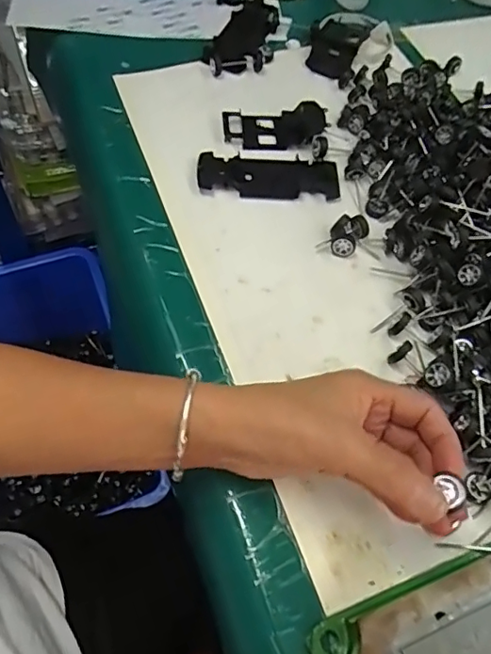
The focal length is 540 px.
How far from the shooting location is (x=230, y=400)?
29.9 centimetres

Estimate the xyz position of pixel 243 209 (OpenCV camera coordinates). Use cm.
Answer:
(-0.2, -10.2, 46.4)

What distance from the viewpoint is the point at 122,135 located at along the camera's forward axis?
0.496m

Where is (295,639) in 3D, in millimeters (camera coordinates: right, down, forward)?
(28, 175, 306)

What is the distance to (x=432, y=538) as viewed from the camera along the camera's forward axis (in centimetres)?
33.9

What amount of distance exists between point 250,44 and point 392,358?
0.385 meters

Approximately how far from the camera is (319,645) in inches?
11.79

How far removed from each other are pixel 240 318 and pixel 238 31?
36.6cm

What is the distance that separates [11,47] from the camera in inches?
33.64

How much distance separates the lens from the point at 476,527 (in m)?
0.343

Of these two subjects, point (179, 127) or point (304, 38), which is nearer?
point (179, 127)

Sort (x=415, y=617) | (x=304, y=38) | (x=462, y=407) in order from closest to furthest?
(x=415, y=617) < (x=462, y=407) < (x=304, y=38)

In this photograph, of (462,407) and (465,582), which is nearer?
(465,582)

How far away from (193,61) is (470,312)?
37.3 cm

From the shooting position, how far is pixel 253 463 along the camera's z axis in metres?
0.302

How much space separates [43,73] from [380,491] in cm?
56.5

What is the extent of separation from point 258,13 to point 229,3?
0.038 metres

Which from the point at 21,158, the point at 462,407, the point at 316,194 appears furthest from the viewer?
the point at 21,158

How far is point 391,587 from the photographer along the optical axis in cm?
31.9

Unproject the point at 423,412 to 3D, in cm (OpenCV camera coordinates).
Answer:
(10.1, 4.8, 30.6)

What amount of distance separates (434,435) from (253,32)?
48.5cm

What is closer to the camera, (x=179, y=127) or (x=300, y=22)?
(x=179, y=127)

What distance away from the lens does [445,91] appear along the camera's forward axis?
551mm
